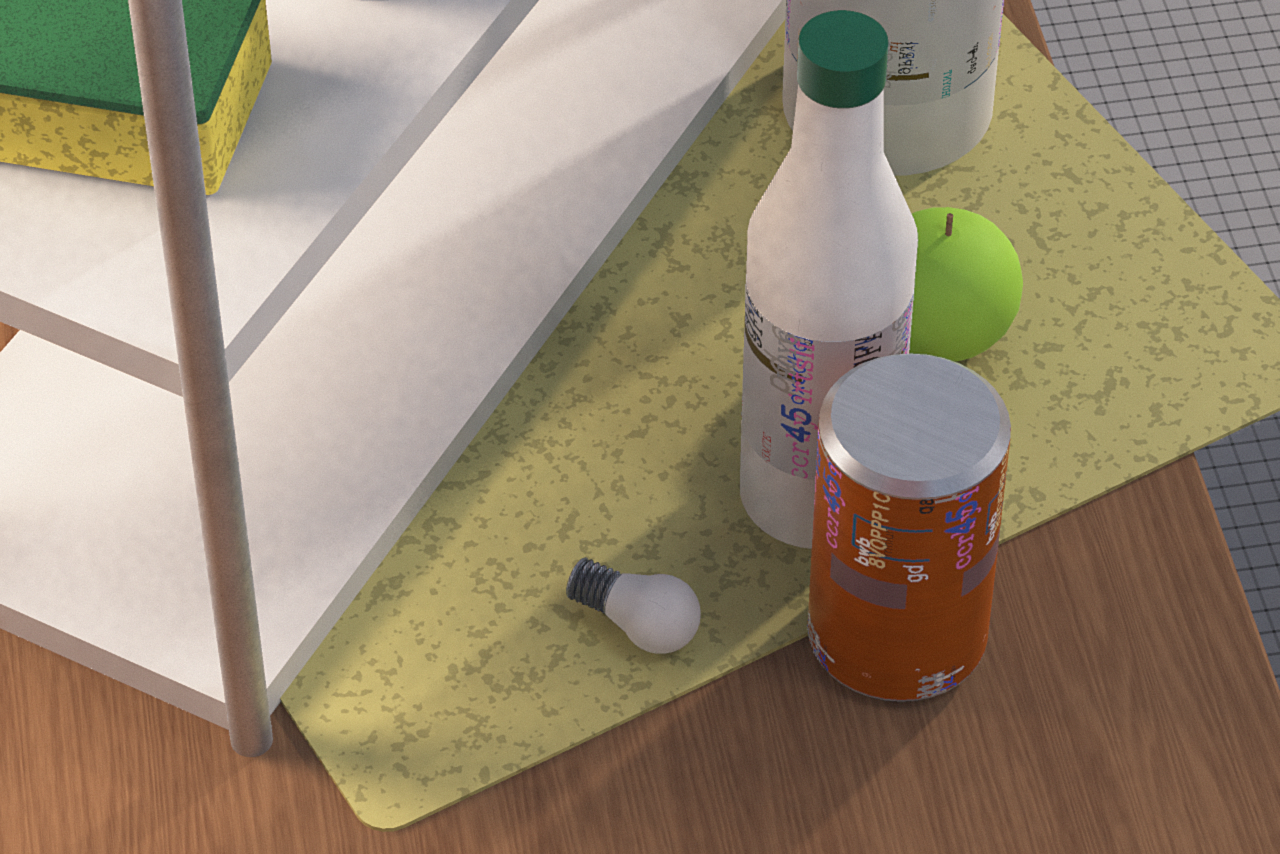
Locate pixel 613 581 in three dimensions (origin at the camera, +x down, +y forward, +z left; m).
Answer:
(0.056, 1.360, 0.010)

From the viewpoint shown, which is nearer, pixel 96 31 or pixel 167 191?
pixel 167 191

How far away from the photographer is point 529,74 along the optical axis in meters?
1.55

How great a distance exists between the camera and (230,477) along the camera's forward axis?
1226 mm

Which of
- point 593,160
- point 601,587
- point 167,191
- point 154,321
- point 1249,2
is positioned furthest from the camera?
point 1249,2

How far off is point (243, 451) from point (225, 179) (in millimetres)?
184

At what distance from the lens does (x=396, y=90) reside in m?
1.28

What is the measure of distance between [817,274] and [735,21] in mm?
303

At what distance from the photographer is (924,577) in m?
1.29

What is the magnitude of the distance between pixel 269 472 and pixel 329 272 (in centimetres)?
10.5

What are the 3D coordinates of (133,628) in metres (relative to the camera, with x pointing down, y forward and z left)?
(0.073, 1.357, 0.184)

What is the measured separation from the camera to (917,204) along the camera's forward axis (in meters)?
1.52

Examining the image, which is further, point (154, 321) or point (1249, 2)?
point (1249, 2)

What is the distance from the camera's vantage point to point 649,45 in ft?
5.12

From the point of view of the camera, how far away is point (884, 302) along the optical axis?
4.286 feet

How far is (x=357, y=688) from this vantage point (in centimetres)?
135.6

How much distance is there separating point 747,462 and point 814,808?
141 millimetres
